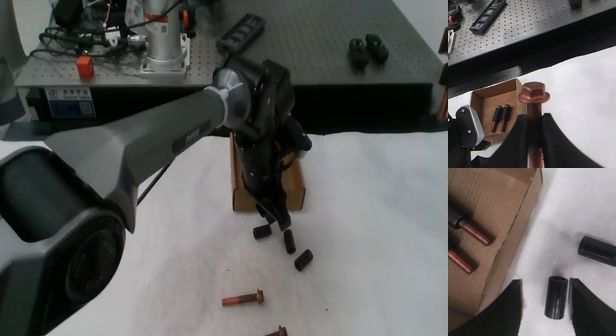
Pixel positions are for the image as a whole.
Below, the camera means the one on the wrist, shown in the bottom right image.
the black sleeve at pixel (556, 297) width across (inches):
0.7
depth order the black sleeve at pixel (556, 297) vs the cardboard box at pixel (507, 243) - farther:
black sleeve
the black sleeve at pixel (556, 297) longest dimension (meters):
0.036
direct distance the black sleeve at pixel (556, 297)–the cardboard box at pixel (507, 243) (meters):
0.065
